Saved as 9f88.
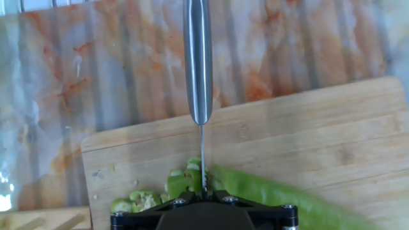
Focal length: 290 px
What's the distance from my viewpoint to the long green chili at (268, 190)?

11.4 inches from the camera.

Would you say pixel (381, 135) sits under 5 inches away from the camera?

no

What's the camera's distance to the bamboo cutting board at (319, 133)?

Approximately 11.6 inches.

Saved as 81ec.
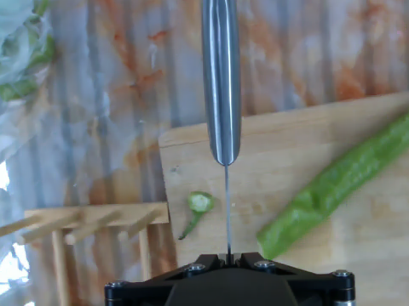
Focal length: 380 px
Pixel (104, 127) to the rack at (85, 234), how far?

Straight line: 5.1 inches.

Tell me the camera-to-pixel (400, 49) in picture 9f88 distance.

Looks like 12.2 inches.

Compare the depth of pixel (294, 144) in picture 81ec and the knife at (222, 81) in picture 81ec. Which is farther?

That would be pixel (294, 144) in picture 81ec.

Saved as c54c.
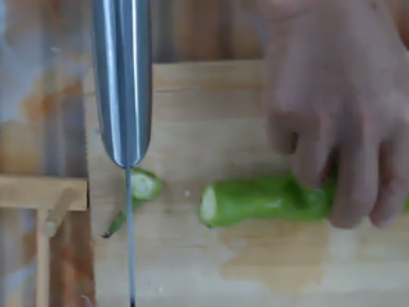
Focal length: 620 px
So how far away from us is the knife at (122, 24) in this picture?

Maybe 6.0 inches.

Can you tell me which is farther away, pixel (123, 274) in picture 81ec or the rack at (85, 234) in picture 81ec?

Pixel (123, 274) in picture 81ec is the more distant one.

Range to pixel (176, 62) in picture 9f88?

Roughly 12.8 inches from the viewpoint.

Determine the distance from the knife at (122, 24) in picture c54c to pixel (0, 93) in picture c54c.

approx 11.5 inches

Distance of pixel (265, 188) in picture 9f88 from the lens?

Estimated at 11.4 inches.

